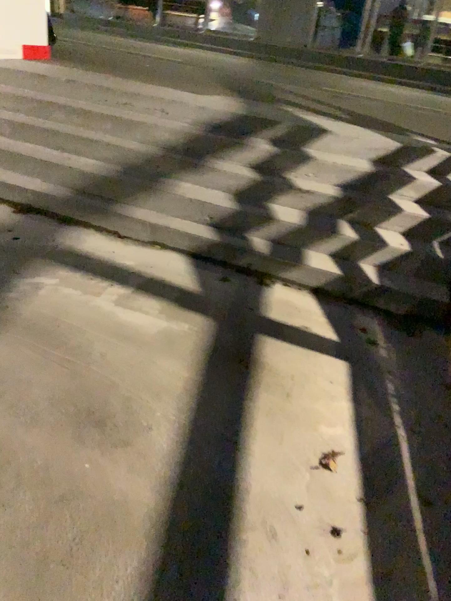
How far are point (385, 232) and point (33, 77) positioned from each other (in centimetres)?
366

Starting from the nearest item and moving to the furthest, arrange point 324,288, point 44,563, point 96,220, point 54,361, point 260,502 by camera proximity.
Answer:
point 44,563 → point 260,502 → point 54,361 → point 324,288 → point 96,220

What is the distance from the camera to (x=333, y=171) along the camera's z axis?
379 cm

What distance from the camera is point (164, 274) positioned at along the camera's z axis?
127 inches

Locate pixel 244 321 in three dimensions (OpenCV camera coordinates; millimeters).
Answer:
(112, 158, 2844)

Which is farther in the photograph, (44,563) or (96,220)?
(96,220)

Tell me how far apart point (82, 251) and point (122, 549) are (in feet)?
7.40

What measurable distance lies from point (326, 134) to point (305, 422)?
270 cm

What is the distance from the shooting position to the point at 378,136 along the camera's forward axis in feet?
13.3

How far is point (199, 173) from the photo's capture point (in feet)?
12.8

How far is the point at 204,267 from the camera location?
11.1 feet

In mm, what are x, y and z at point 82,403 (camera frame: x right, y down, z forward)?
(-586, 452, 2045)

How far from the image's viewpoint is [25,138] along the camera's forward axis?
14.0 feet

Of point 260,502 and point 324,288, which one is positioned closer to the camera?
point 260,502

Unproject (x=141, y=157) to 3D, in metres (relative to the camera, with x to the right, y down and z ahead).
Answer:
(-0.69, -1.12, 4.08)

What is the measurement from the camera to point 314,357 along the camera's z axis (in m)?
2.61

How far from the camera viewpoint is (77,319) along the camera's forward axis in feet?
8.59

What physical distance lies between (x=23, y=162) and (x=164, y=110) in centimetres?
130

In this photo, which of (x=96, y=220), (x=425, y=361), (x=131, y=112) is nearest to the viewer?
(x=425, y=361)

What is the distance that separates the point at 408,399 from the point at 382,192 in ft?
5.87

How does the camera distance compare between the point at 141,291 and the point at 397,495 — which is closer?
the point at 397,495

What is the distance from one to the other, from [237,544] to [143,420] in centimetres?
65

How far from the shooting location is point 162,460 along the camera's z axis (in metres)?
1.85
